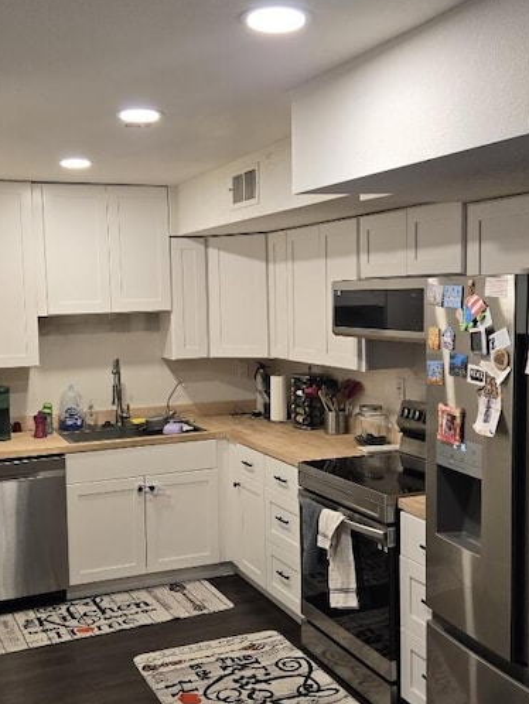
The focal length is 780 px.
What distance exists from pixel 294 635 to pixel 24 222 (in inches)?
104

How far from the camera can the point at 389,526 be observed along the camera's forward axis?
2932 mm

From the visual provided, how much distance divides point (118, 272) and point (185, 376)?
88cm

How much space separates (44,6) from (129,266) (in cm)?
287

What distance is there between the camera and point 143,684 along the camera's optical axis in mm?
3270

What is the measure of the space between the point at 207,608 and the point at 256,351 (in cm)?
150

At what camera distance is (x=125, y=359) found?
4920 millimetres

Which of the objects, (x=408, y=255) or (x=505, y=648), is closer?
(x=505, y=648)

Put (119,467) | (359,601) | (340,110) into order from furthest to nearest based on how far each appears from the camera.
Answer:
1. (119,467)
2. (359,601)
3. (340,110)

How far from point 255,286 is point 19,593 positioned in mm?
2181

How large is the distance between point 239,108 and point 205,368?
2.52m

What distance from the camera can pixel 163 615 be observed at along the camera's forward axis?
4003mm

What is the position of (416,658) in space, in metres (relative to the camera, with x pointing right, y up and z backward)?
(0.55, -1.11, -2.87)

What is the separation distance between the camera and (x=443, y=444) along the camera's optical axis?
2326 mm

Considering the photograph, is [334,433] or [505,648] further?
[334,433]

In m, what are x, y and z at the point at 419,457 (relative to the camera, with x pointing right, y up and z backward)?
(0.64, -0.44, -3.32)

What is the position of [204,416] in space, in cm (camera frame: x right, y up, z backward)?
(-40, -42, -509)

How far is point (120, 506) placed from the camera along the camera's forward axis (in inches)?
166

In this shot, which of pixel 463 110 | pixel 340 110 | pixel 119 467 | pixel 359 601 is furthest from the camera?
pixel 119 467

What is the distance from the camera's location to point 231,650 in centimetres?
357

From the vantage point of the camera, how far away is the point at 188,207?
4536 mm

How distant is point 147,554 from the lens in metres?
4.33

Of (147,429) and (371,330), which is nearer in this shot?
(371,330)
